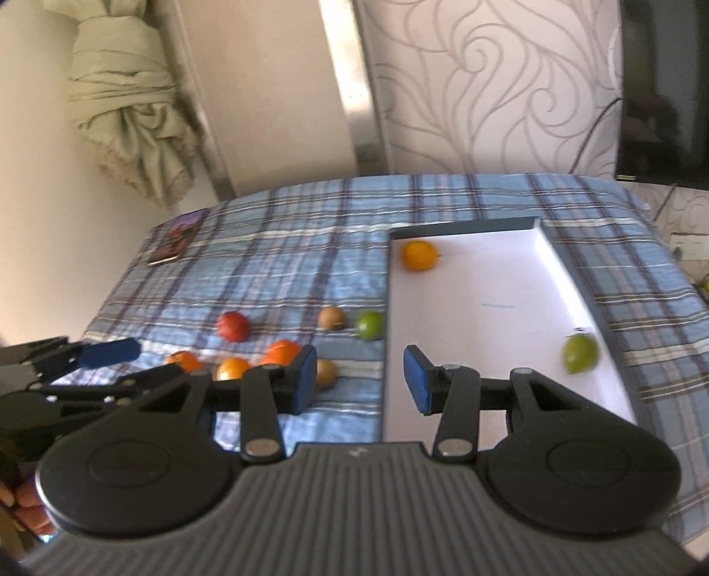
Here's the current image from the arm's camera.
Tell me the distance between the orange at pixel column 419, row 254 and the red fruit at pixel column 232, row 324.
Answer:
About 20.2 centimeters.
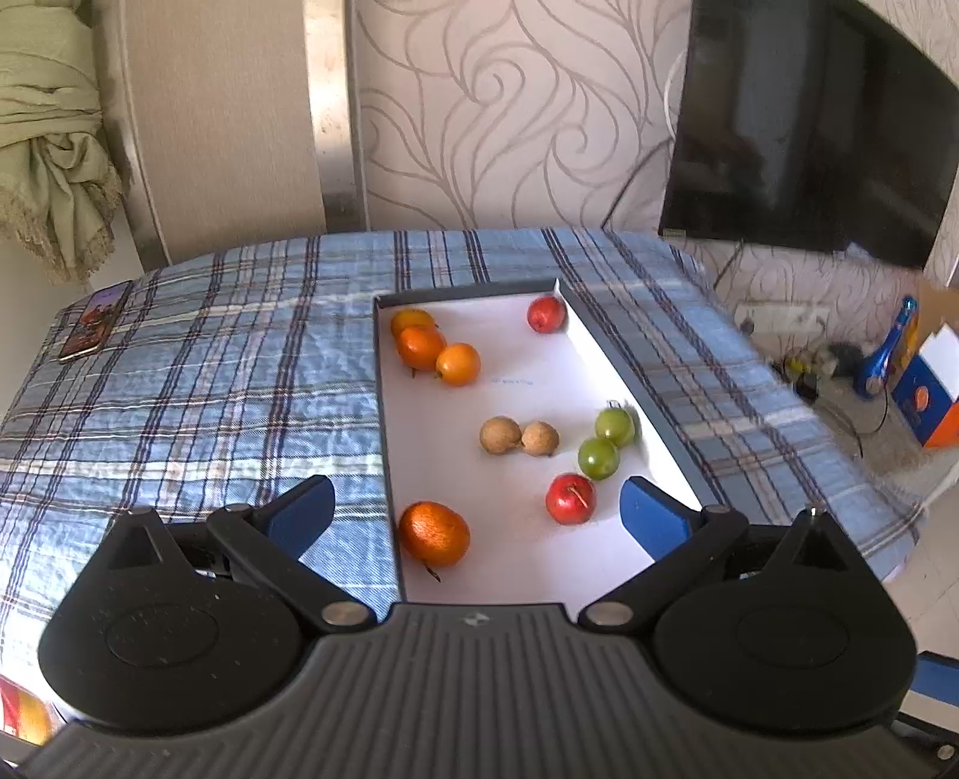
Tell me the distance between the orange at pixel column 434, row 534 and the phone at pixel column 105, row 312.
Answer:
About 54.6 centimeters.
